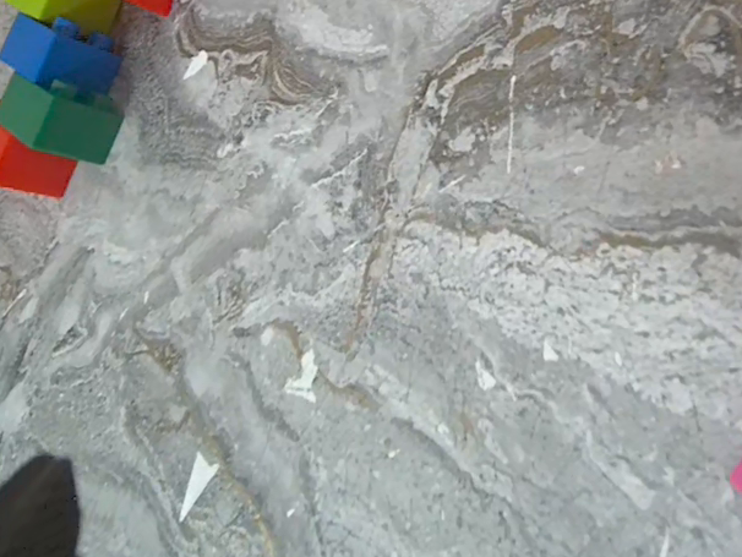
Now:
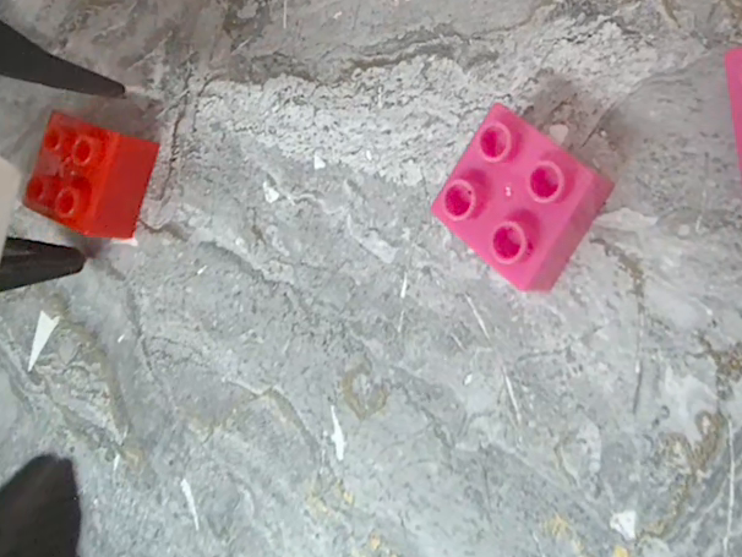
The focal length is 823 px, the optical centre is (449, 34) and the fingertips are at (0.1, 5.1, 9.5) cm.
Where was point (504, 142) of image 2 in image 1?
out of view
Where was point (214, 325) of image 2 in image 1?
[407, 527]
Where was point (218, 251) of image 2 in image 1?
[415, 435]
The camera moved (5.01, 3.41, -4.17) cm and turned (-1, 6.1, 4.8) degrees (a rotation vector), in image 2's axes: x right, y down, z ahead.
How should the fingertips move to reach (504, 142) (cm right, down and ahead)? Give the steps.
Match in image 1: out of view, so can't triangulate
Depth ≈ 21.0 cm
Right of the camera ≈ 1.4 cm
Down from the camera ≈ 2.6 cm
Offset = (right, down, depth) - fingertips = (1.4, 2.6, 21.0) - (0.1, 5.1, 9.5) = (1.3, -2.5, 11.5) cm
Would the fingertips close on that exact spot? no
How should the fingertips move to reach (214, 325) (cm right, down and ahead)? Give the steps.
Match in image 1: (407, 527)
Lens distortion: small
Without the rotation = (407, 527) rotated by (1, -6.1, -4.8) degrees = (360, 517)
Shift in y = 517 - 325 = 192 px
Pixels from centre = 517 - 34 = 483 px
Depth = (focal length · move down - pixels from centre · move ahead) / shift = (823 · 3.41 - 483 · (-4.17)) / 192 = (2806.43 - (-2014.11)) / 192 = 4820.54 / 192 = 25.1 cm
Right of the camera ≈ -7.1 cm
Down from the camera ≈ 8.3 cm
Offset = (right, down, depth) - fingertips = (-7.1, 8.3, 25.1) - (0.1, 5.1, 9.5) = (-7.2, 3.2, 15.6) cm
Would the fingertips close on that exact spot? no
